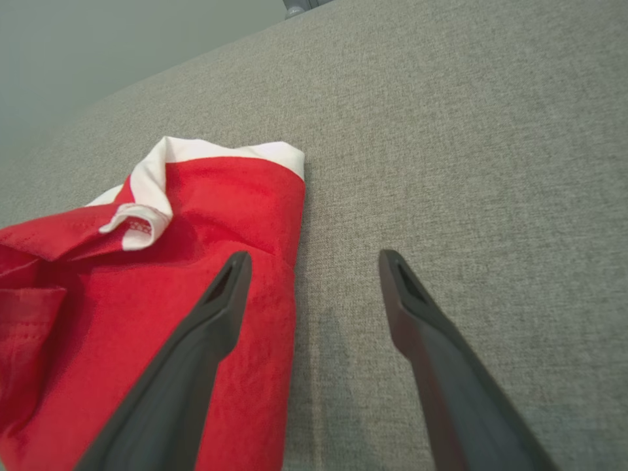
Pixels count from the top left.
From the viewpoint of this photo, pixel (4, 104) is 26 inches away.
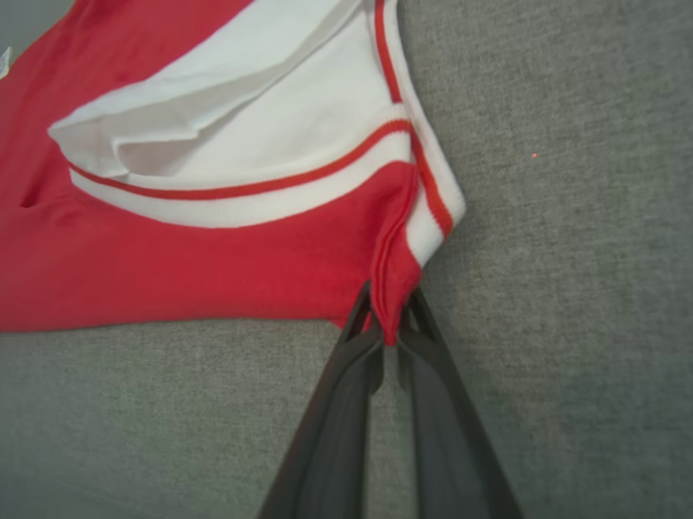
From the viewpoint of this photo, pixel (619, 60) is 3 inches away.
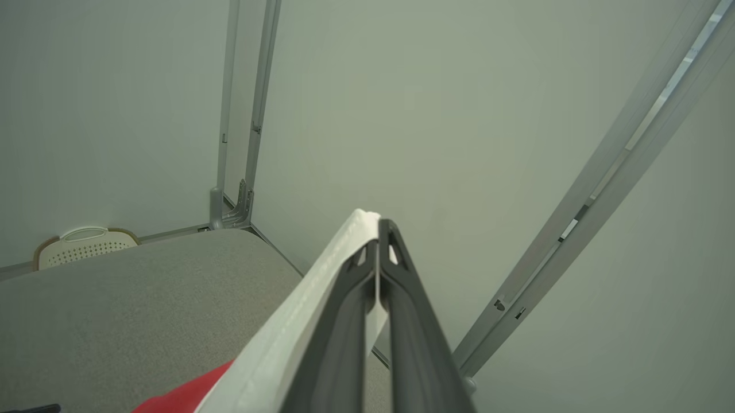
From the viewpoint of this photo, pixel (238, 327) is 18 inches away.
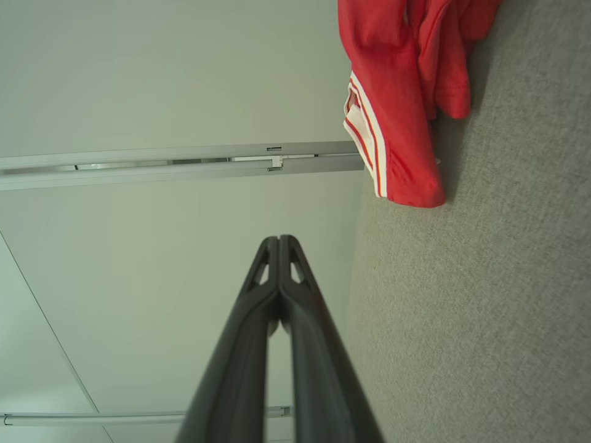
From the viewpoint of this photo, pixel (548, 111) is 6 inches away.
